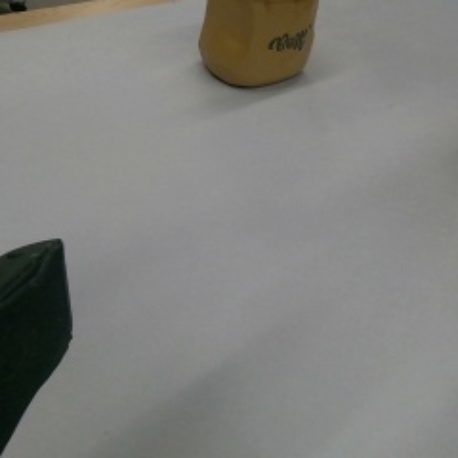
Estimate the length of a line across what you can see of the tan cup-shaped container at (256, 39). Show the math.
Actual size ≈ 8.2 cm
Edge pixels: (199, 42), (312, 42)
Size in pixels = 312 - 199 = 113 px
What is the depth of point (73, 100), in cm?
27.8
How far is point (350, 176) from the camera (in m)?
0.24
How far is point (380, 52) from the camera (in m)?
0.37
